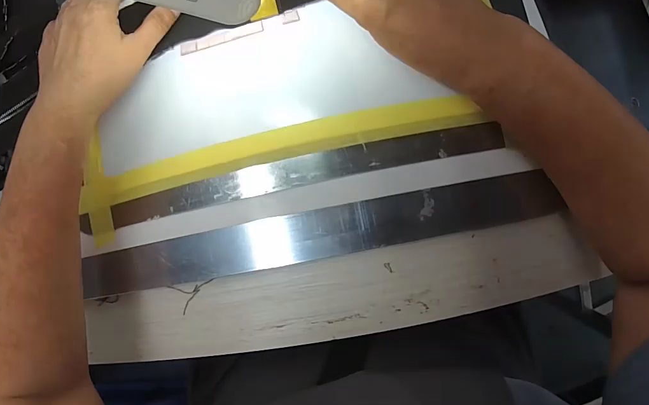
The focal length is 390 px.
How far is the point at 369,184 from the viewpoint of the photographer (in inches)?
11.10

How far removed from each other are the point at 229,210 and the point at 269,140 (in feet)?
0.198

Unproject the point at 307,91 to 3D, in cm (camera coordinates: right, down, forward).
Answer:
(-1.2, -8.3, 28.2)

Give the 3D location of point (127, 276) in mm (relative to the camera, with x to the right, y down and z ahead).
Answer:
(-191, 69, 340)

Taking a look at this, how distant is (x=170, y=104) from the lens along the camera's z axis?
28.8 centimetres

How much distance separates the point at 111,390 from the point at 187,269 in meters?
0.452

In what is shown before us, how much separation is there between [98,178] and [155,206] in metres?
0.061

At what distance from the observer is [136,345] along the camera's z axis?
11.89 inches

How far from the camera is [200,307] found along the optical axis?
29.7cm

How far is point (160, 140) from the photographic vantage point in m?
0.289

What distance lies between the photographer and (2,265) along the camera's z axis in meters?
0.186

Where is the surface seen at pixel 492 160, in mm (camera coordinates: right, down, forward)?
(124, -33, 271)

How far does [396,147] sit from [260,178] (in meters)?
0.101

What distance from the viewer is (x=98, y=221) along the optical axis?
292 millimetres

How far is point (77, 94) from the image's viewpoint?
215mm

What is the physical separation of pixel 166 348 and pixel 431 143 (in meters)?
0.272

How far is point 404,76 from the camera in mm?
276
